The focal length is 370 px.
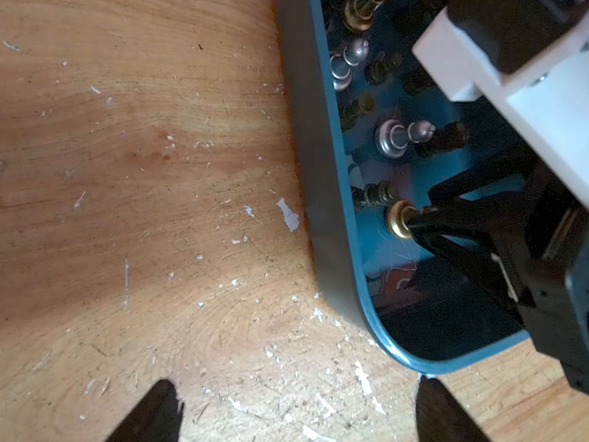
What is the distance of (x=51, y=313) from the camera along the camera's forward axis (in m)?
0.173

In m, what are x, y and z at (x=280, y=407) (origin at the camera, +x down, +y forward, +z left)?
(0.096, 0.216, 0.008)

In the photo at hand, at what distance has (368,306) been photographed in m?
0.165

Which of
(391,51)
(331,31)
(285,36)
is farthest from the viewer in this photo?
(391,51)

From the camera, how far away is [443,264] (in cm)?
26.9

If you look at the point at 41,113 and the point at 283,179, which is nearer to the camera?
the point at 41,113

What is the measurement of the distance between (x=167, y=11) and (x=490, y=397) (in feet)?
1.069

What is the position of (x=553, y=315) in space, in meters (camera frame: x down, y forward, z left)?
(0.031, 0.137, -0.093)

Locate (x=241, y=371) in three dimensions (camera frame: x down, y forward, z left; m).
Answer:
(0.075, 0.208, 0.028)

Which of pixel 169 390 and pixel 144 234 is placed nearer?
pixel 169 390

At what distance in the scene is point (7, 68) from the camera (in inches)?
6.67

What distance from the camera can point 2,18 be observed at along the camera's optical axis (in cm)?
16.9

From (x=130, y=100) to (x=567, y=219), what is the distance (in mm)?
201

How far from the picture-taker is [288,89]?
0.225 metres

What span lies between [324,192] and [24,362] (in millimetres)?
152

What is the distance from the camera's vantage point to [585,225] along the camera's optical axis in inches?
4.97

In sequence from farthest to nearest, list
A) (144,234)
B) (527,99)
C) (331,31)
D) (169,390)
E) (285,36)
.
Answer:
(331,31) > (285,36) > (144,234) > (527,99) > (169,390)

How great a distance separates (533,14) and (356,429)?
21.9cm

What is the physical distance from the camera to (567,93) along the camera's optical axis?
0.119 metres

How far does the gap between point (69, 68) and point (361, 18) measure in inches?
7.07

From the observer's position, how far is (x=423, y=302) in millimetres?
253

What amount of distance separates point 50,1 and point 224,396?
209 mm

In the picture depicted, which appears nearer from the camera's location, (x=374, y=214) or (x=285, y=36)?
(x=285, y=36)
